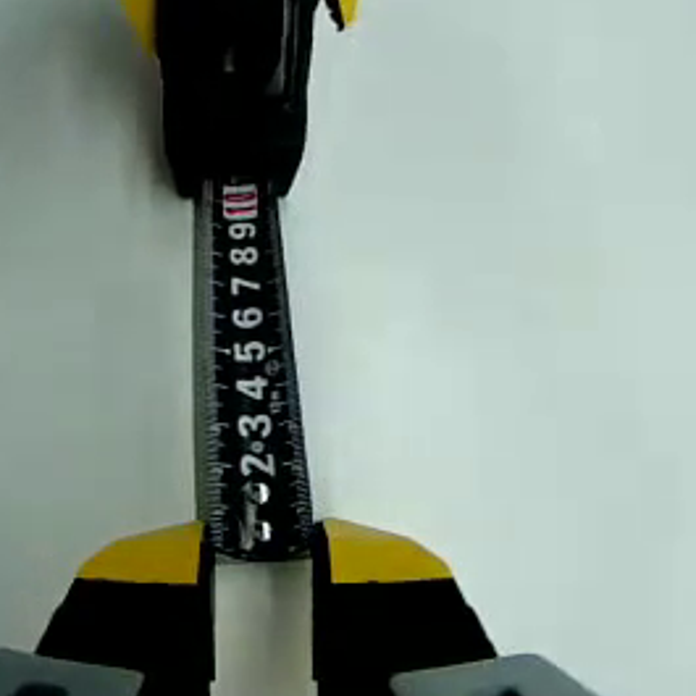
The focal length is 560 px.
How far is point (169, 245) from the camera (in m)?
0.173
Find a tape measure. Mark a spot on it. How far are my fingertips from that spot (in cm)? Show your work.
Where the fingertips would meet: pixel (290, 520), depth: about 12.5 cm
Tape measure: pixel (258, 516), depth: about 11.8 cm
Forward = object depth - fingertip depth = 11.8 - 12.5 = -0.7 cm
Right of the fingertips: about -0.7 cm
Down from the fingertips: about -0.5 cm
Straight-line distance = sqrt(forward^2 + right^2 + down^2) = sqrt((-0.7)^2 + (-0.7)^2 + (-0.5)^2) = 1.1 cm
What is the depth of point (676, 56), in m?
0.275
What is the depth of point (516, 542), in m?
0.125
